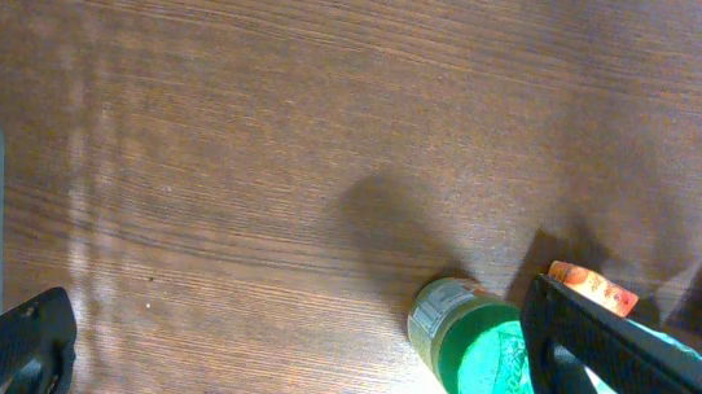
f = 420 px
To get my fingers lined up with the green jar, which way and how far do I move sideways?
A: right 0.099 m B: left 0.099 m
A

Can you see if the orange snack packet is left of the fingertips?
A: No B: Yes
A

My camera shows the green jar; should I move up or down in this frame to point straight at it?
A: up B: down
B

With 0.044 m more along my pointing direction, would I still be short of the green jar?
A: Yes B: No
A

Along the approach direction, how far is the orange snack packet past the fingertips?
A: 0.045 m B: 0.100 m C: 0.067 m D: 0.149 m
D

